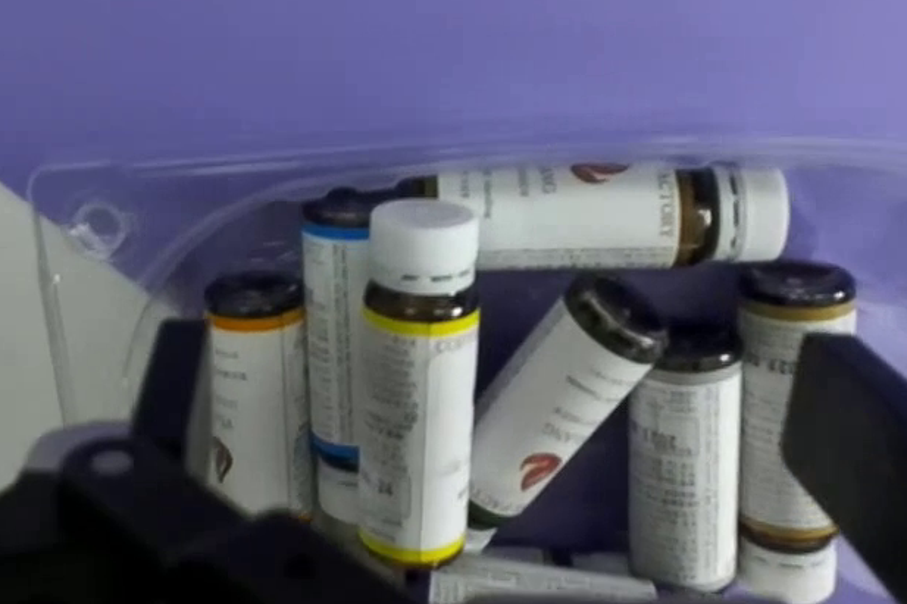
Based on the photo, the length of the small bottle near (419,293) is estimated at 7.8cm.
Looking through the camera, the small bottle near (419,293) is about 21.2cm away.
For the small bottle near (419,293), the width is 2.3cm.
